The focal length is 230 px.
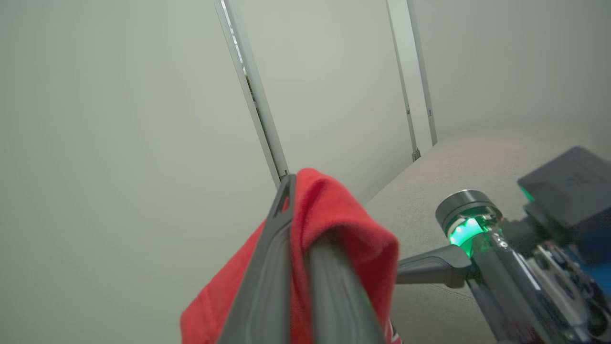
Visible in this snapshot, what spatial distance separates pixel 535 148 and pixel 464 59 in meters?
0.579

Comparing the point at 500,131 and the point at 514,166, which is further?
the point at 500,131

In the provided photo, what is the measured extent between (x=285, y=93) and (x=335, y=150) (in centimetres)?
33.9

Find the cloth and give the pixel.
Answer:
(343, 224)

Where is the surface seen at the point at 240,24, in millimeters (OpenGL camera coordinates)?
(-201, 433, -711)

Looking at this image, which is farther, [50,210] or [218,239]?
[218,239]

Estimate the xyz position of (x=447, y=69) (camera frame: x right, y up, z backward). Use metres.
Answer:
(0.725, 0.485, -1.171)

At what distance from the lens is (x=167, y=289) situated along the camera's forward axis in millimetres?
571

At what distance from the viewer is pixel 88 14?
0.467m

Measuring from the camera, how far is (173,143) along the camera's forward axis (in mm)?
587

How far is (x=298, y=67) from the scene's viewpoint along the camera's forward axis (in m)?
0.875

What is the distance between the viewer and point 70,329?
0.440 metres

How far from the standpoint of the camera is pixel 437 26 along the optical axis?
112.2 centimetres

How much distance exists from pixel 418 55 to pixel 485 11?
340mm

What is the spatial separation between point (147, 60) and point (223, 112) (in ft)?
0.714

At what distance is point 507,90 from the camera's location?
1017 mm

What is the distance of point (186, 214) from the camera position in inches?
23.85

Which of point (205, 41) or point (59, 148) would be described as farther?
point (205, 41)
